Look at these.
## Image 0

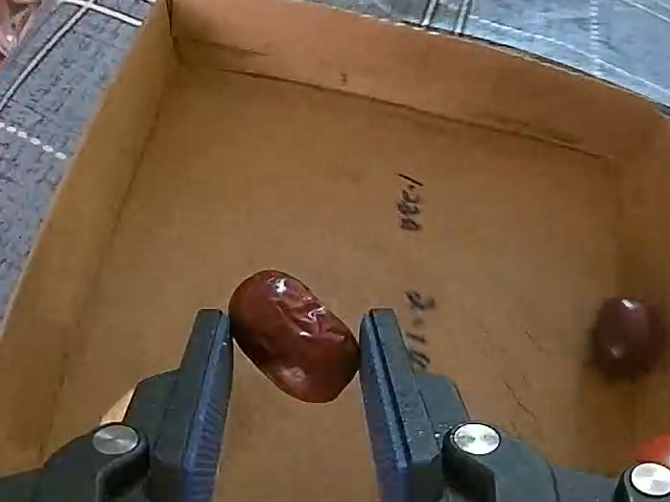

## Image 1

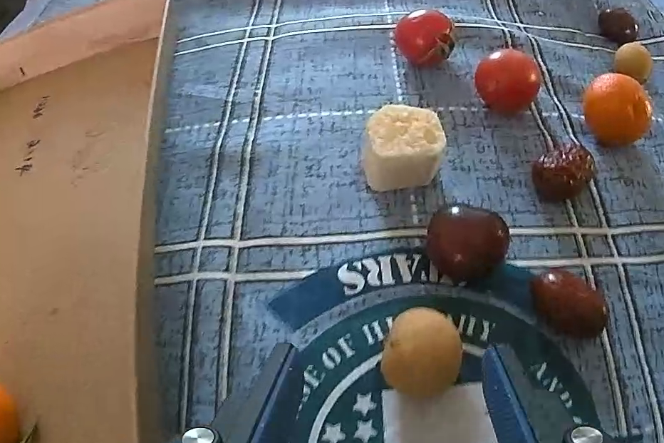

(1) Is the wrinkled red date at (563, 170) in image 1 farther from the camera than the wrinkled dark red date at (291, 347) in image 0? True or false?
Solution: true
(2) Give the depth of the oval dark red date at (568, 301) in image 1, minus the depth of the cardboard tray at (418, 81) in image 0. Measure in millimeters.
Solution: -78 mm
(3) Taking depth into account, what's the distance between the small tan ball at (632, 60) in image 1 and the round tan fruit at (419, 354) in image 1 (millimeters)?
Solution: 214 mm
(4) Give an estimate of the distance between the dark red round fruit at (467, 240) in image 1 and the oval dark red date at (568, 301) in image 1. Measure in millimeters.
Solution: 42 mm
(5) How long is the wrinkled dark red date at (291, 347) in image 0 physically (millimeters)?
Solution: 32 mm
